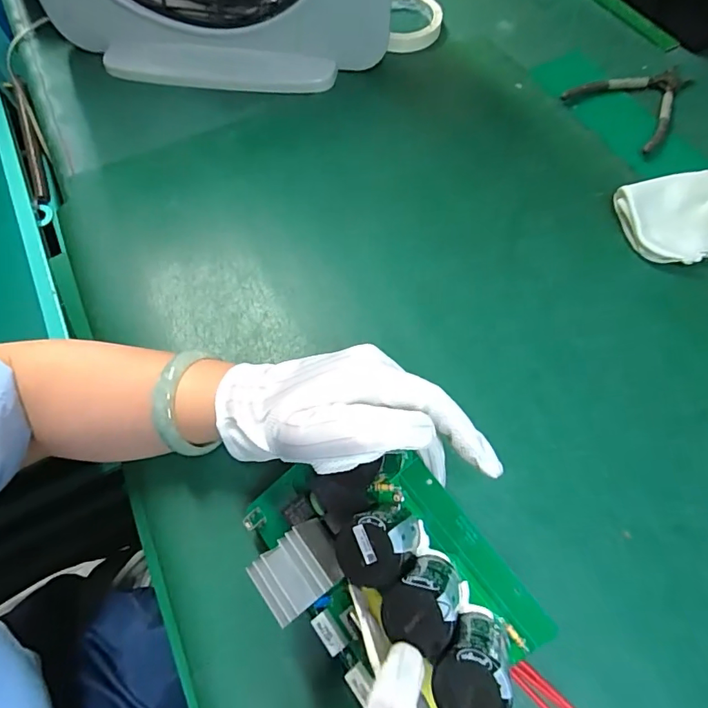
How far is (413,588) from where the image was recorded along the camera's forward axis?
225 mm

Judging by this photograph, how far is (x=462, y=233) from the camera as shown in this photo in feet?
1.411

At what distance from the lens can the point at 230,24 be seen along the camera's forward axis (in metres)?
0.492

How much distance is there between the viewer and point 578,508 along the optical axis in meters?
0.334

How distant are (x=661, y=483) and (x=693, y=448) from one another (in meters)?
0.038

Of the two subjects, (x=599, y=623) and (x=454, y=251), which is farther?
(x=454, y=251)

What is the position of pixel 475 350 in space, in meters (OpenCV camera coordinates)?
(0.097, -0.003, 0.382)

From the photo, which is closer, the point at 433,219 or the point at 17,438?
the point at 17,438

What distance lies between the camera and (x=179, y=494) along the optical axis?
1.069 ft

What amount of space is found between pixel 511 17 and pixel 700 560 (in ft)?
2.012

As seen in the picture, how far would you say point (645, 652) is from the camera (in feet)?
0.976

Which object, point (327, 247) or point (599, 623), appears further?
point (327, 247)

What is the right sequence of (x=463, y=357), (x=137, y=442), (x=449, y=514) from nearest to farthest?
(x=449, y=514), (x=137, y=442), (x=463, y=357)

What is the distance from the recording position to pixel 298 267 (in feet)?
1.385

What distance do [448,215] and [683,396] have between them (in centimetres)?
24.1

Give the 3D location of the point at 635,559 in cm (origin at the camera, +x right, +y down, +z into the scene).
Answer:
(18.7, 13.7, 31.8)

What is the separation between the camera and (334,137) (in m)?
0.485

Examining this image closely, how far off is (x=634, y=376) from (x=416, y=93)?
0.363 m

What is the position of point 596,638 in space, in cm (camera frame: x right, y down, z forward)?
(15.2, 17.8, 30.0)

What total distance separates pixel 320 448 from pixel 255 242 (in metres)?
0.258

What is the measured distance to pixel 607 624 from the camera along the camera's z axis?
30.3 cm

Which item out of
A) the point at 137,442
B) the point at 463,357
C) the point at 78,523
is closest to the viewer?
the point at 137,442

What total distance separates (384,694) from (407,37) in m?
0.610
